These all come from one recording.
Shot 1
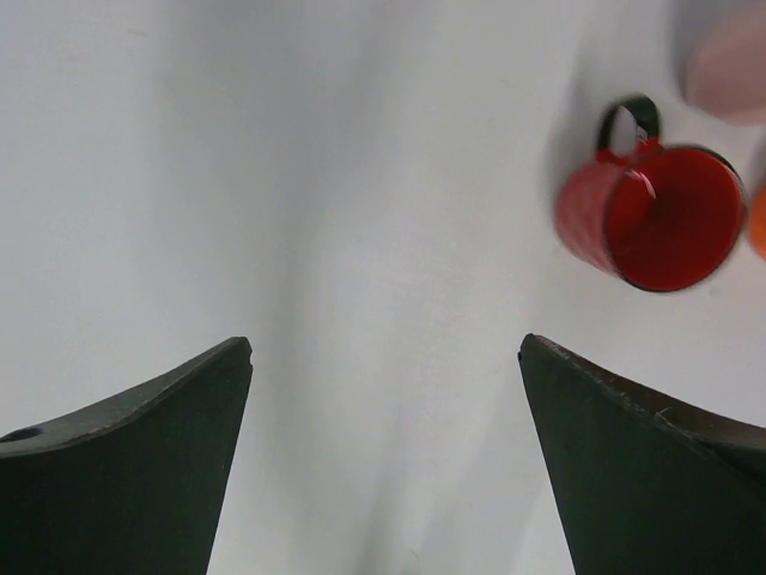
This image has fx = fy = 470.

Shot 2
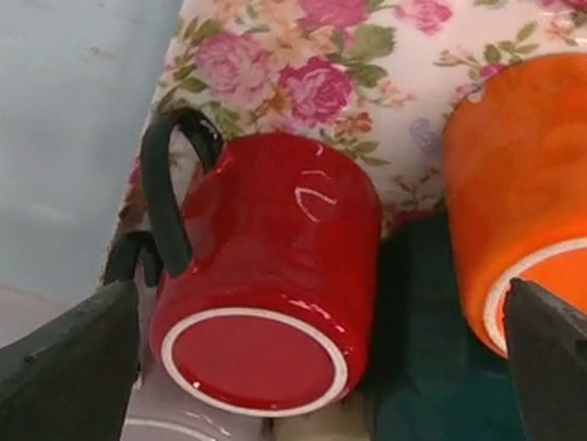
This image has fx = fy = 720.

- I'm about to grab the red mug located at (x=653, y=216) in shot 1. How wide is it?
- Around 10.2 cm
